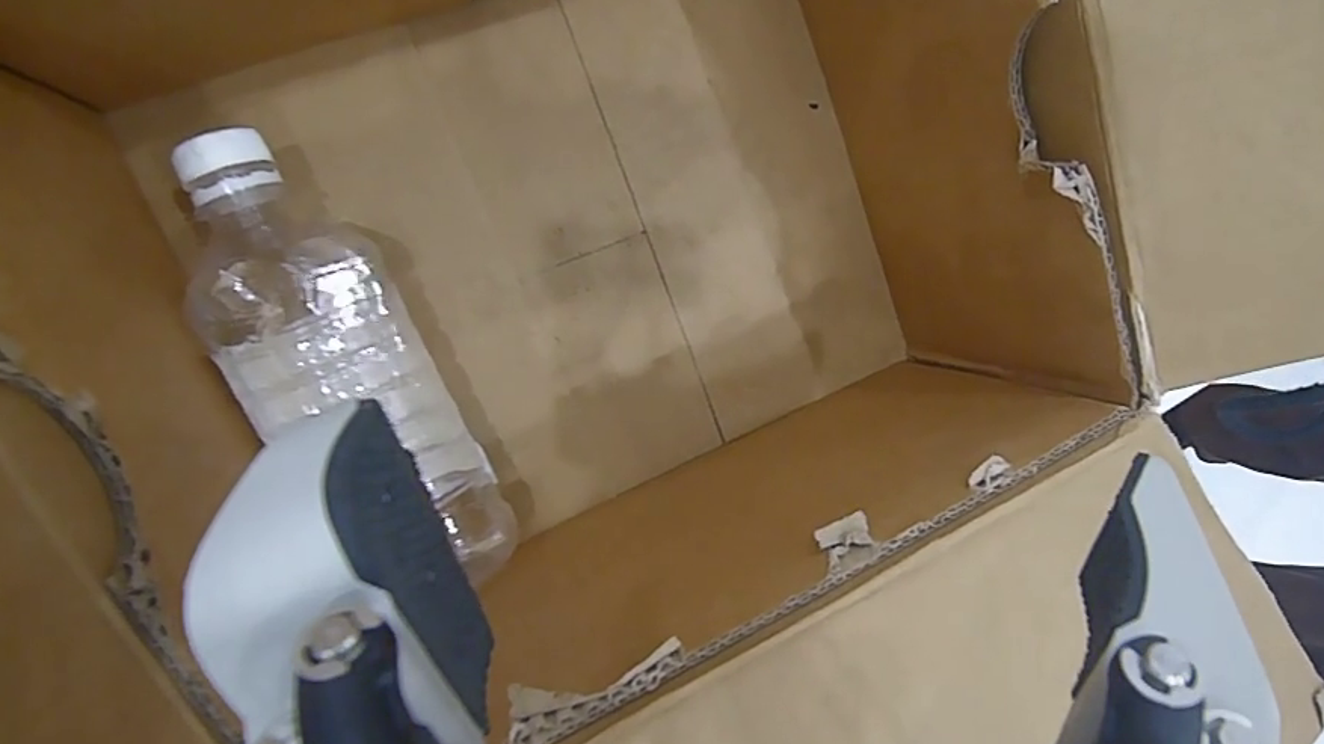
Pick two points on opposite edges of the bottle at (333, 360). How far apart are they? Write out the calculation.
True size ≈ 6.6 cm
Edges: (247, 413), (408, 315)
Size in the image = sqrt((408 - 247)^2 + (413 - 315)^2) = 188 px
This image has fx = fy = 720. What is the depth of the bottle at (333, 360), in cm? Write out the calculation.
Depth = focal length * true size / size in the image = 720 * 6.6 / 188 = 25.3 cm
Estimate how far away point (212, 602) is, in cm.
8.5
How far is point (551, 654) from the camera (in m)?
0.233
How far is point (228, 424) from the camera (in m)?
0.246
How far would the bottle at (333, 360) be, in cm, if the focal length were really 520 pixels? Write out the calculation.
Depth = focal length * true size / size in the image = 520 * 6.6 / 188 = 18.3 cm
